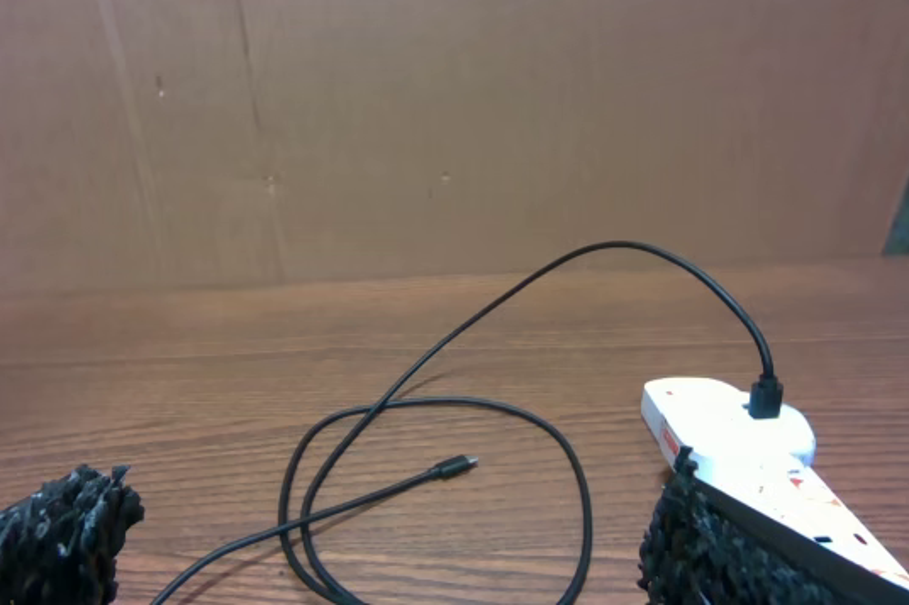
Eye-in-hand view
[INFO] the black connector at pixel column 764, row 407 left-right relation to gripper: right
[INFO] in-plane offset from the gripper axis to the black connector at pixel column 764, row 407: 19 centimetres right, 10 centimetres down
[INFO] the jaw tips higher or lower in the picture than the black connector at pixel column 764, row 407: lower
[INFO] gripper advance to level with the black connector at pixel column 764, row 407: 16 centimetres
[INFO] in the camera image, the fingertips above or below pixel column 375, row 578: above
